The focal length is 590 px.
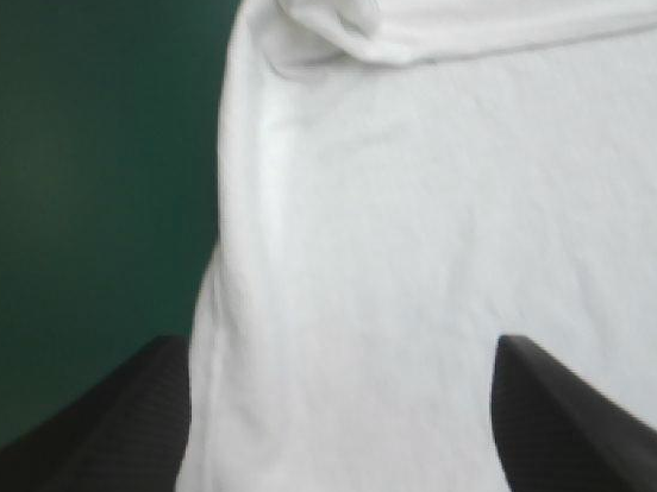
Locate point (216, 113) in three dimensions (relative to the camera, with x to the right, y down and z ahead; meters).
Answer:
(-0.061, -0.072, 0.320)

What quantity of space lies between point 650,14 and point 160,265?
12.24 inches

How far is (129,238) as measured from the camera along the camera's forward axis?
0.30 meters

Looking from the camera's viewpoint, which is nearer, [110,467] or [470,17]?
[110,467]

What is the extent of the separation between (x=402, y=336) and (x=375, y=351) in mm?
15

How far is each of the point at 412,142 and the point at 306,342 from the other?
0.12 metres

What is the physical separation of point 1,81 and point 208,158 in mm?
125

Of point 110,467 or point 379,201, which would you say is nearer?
point 110,467

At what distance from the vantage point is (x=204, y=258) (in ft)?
0.96

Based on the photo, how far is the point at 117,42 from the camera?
334 millimetres

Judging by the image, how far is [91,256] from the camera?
295 millimetres

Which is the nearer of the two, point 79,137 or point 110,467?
point 110,467

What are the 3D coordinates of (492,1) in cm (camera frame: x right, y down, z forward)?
(9.6, -14.4, 34.1)

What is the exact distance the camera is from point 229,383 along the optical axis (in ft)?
0.90

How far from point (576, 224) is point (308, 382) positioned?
156mm

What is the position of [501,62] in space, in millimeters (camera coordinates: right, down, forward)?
(98, -105, 330)

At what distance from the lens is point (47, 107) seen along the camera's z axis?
12.66 inches

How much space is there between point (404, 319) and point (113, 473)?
0.21 m

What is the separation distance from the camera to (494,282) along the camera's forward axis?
0.29 m

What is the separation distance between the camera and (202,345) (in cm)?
27.9

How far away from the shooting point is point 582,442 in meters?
0.08
